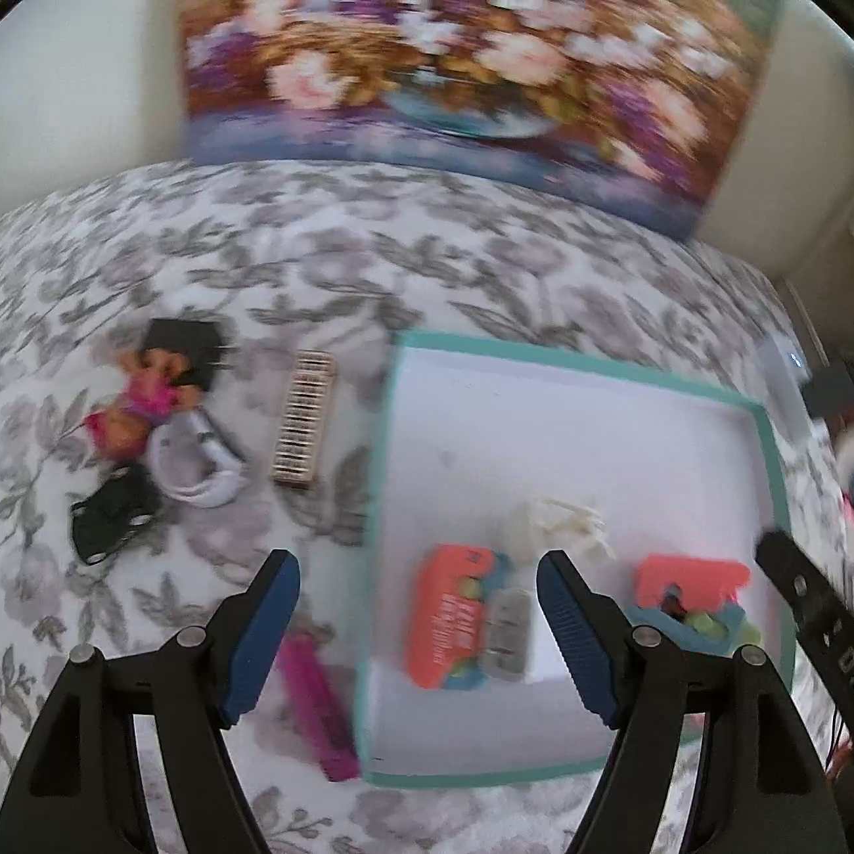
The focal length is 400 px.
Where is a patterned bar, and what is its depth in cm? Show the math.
Position in the image: (306, 417)
Edge pixels: (281, 415), (327, 424)
Size in pixels = sqrt((327 - 281)**2 + (424 - 415)**2) = 47 px
Real size ~ 2.6 cm
Depth = focal length * real size / size in pixels = 400 * 2.6 / 47 = 22.1 cm
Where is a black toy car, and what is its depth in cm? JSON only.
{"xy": [112, 516], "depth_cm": 16.8}
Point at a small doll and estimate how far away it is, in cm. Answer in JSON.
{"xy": [142, 401], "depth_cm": 17.5}
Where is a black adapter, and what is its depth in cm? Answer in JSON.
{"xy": [184, 341], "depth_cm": 21.0}
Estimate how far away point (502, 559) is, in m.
0.186
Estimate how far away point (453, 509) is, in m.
0.211
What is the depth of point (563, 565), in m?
0.098
